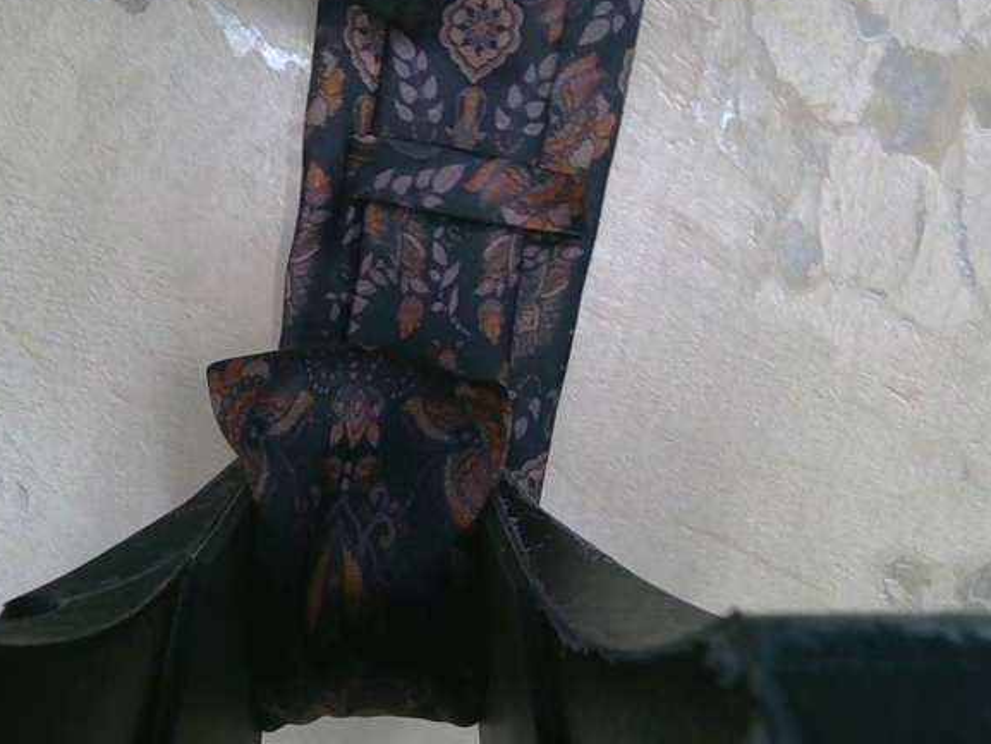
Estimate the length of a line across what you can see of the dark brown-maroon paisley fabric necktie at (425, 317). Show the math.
Physical size ≈ 6.1 cm
Edge pixels: (287, 288), (569, 349)
Size in pixels = √((569 - 287)² + (349 - 288)²) = 289 px
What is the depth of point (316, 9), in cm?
14.9
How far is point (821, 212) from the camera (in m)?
0.171
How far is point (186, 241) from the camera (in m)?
0.150
